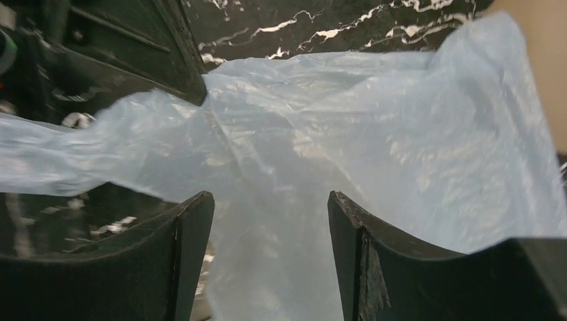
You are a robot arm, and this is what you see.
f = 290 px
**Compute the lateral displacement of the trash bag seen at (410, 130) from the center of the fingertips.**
12.0cm to the right

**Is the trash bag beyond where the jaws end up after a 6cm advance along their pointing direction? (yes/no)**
yes

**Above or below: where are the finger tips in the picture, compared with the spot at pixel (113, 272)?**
above

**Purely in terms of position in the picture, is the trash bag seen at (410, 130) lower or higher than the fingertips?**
higher

